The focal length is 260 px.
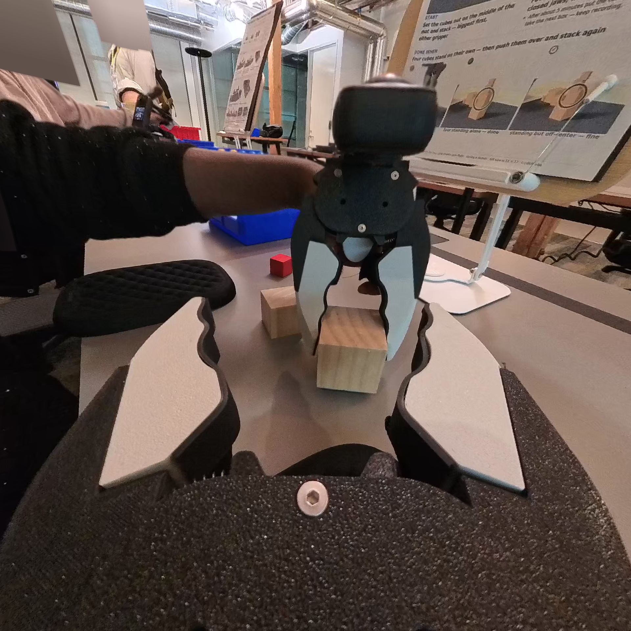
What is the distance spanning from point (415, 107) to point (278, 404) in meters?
0.202

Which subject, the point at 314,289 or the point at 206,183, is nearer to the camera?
the point at 314,289

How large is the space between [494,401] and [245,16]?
269.87 inches

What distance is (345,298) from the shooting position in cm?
36.4

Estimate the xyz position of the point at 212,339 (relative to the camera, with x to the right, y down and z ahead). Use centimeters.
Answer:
(-4.0, 0.9, 10.2)

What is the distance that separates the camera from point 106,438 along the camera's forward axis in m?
0.063

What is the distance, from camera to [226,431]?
71 mm

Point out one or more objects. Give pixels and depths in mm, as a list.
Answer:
- grey worktop [512,358]: 282 mm
- smaller wooden cube [278,315]: 268 mm
- small red cube [280,265]: 390 mm
- dark sleeve [85,184]: 244 mm
- white stand [478,290]: 406 mm
- blue bin [259,225]: 489 mm

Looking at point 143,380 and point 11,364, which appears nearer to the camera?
point 143,380

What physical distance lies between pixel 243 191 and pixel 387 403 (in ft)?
0.775

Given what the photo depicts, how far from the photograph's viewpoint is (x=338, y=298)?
363 mm

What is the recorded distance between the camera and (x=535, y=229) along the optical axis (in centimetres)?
221.8

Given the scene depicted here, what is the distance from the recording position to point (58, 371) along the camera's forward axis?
108.0 cm

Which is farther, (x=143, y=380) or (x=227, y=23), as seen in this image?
(x=227, y=23)

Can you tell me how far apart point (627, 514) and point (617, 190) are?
2059 mm

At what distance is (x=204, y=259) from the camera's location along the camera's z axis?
43.7 cm

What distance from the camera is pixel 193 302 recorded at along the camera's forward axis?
0.378 feet

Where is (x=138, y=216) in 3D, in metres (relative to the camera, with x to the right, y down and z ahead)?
(-0.177, -0.099, 0.266)
